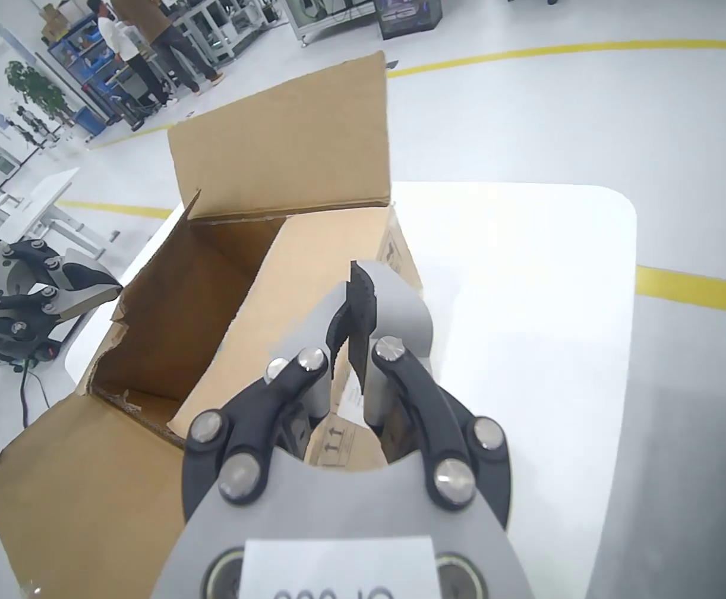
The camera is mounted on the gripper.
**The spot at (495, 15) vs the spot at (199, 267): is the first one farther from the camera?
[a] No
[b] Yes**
[b]

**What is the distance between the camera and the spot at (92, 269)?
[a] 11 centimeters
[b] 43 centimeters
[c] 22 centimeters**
[c]

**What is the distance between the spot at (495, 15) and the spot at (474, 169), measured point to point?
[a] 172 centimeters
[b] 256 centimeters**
[a]

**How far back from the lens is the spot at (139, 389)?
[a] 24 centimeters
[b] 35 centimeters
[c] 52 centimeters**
[b]

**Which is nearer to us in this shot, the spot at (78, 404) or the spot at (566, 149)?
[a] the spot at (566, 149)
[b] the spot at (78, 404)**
[b]

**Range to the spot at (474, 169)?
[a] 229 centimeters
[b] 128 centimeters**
[b]

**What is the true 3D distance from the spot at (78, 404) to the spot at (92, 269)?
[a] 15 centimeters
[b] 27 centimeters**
[a]

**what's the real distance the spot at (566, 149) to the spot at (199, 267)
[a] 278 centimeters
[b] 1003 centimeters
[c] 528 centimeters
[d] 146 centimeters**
[d]

